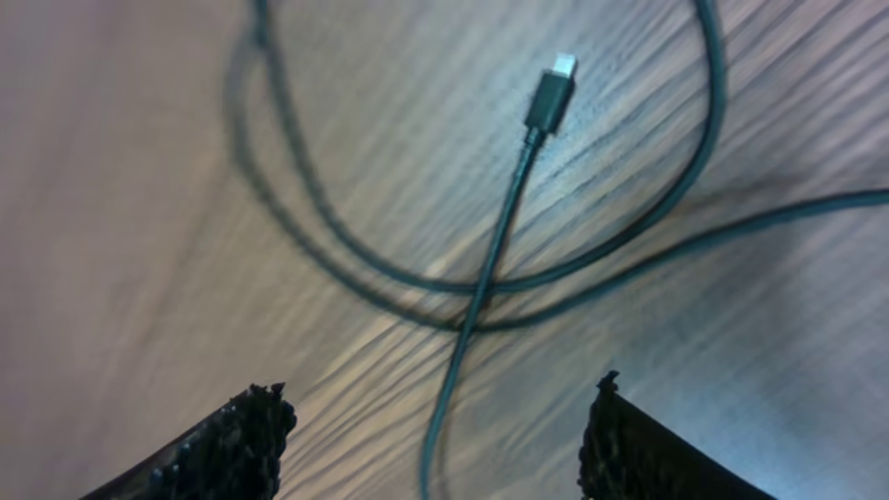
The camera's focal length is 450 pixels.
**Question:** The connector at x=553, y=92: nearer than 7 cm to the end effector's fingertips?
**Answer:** no

